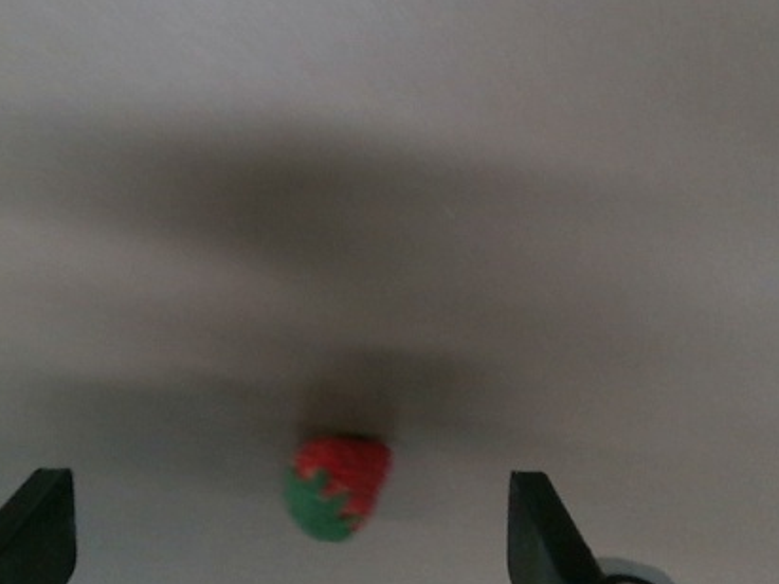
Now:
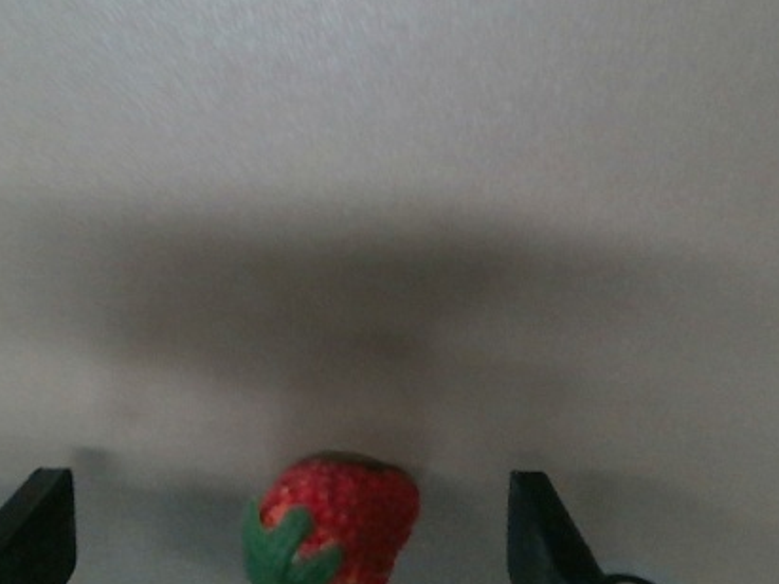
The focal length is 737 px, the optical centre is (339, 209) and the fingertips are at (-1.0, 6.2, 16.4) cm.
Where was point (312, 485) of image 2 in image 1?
[328, 456]
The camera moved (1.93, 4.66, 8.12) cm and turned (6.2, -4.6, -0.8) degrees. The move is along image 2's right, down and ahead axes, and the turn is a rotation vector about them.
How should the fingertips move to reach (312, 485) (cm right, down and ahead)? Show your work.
Same point in image 1: (328, 456)
Lens distortion: small
Without the rotation = (328, 456) rotated by (-6.2, 4.6, 0.8) degrees = (384, 549)
Disparity in x = 384 - 312 = 72 px
Pixels from centre = 384 - 339 = 45 px
Depth = (focal length * move right - pixels from centre * move ahead) / disparity = (737 * 1.93 - 45 * 8.12) / 72 = (1422.41 - 365.4) / 72 = 1057.01 / 72 = 14.7 cm
Right of the camera = (x - centre x) * depth / focal length = (312 - 339) * 14.7 / 737 = -0.5 cm
Down from the camera = (y - centre y) * depth / focal length = (485 - 209) * 14.7 / 737 = 5.5 cm
Offset = (right, down, depth) - fingertips = (-0.5, 5.5, 14.7) - (-1.0, 6.2, 16.4) = (0.5, -0.7, -1.7) cm
Between the fingers? yes
